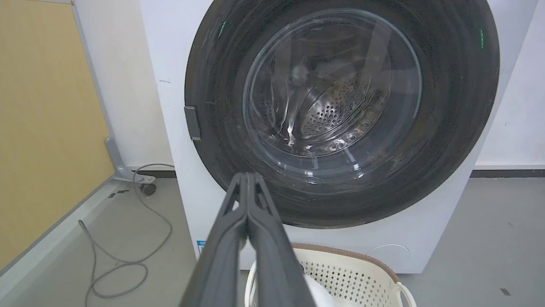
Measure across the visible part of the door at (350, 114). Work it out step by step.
True size ~ 49.0 cm
Endpoints: (185, 114), (489, 114)
Size in pixels = 489 - 185 = 304 px
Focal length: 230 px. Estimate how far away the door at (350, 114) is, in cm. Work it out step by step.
Depth = focal length * true size / size in pixels = 230 * 49.0 / 304 = 37.1 cm
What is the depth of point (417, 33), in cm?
34.1
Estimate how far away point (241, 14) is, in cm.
32.8
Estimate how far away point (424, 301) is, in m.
0.57
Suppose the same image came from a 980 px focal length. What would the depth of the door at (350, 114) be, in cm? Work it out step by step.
Depth = focal length * true size / size in pixels = 980 * 49.0 / 304 = 158.0 cm
